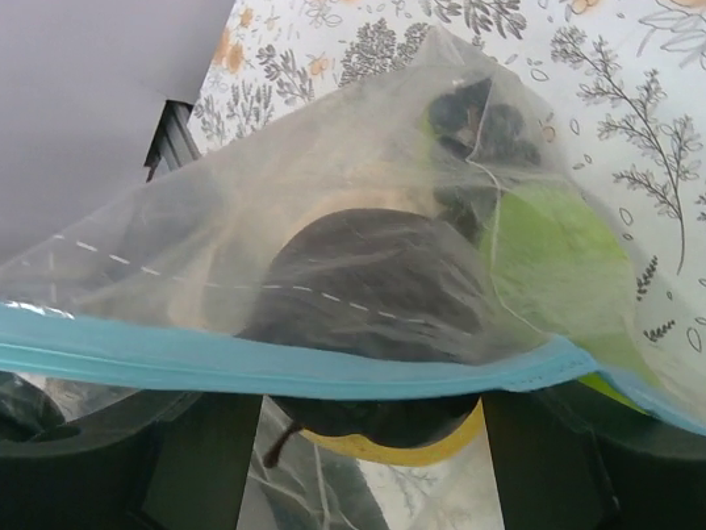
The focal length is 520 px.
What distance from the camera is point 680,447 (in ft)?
0.20

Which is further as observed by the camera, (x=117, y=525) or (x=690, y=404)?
(x=690, y=404)

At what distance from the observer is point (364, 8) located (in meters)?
0.36

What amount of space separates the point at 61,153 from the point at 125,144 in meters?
0.07

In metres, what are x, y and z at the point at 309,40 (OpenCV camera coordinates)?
(-0.034, -0.179, 0.414)

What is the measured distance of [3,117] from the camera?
538 millimetres

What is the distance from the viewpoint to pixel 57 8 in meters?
0.49

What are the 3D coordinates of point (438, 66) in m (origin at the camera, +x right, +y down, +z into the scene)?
(0.050, -0.115, 0.299)

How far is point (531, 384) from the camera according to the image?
99 mm

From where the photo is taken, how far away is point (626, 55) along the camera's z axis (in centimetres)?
22.8

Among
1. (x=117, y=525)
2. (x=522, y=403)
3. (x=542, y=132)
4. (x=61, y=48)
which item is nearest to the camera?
(x=117, y=525)

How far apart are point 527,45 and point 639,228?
0.374 feet

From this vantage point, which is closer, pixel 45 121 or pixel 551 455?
pixel 551 455

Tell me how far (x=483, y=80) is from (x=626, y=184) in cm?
9.6

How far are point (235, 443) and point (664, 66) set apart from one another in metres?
0.23

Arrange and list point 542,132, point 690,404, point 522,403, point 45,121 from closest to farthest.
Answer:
point 522,403, point 690,404, point 542,132, point 45,121

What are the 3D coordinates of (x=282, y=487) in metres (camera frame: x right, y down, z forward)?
(-0.058, 0.183, 0.424)

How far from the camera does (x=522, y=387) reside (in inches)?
3.92

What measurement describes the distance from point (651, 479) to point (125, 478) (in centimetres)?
6.4

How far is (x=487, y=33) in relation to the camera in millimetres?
286

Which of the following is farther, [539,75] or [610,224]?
[539,75]

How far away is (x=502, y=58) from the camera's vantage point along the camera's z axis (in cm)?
27.8

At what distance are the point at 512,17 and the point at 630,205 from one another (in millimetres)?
123
